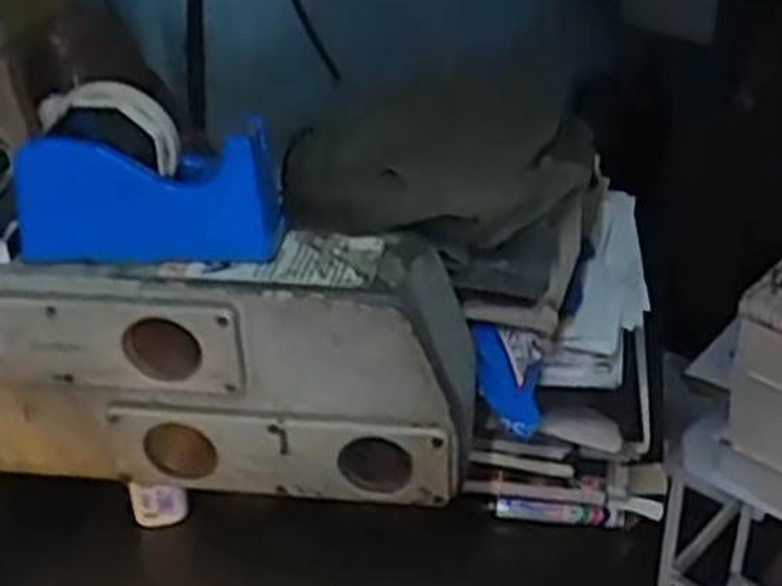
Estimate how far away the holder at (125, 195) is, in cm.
67.8
